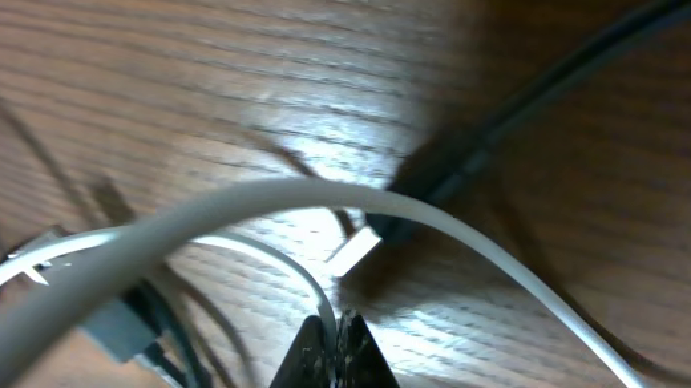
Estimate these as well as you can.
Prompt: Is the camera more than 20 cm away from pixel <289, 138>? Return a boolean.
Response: false

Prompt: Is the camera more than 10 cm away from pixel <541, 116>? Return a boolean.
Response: false

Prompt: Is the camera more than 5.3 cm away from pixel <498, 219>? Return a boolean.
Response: true

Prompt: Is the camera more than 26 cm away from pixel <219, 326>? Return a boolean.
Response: false

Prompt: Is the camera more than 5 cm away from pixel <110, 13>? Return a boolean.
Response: true

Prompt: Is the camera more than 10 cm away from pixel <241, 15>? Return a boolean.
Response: false

